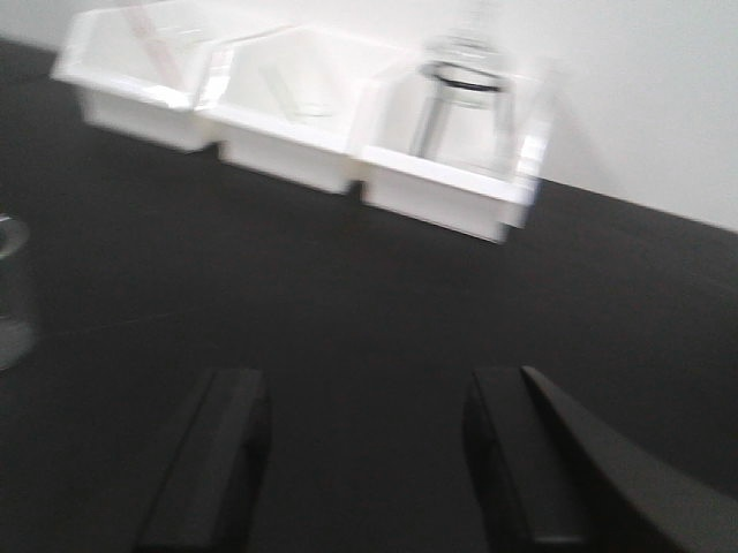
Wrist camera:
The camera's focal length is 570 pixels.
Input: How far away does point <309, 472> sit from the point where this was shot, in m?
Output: 0.296
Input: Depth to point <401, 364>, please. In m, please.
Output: 0.380
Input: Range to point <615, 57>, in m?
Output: 0.648
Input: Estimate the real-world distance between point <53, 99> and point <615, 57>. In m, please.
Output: 0.629
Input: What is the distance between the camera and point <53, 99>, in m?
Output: 0.637
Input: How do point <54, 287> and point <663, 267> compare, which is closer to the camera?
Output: point <54, 287>
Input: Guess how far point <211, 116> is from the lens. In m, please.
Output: 0.546
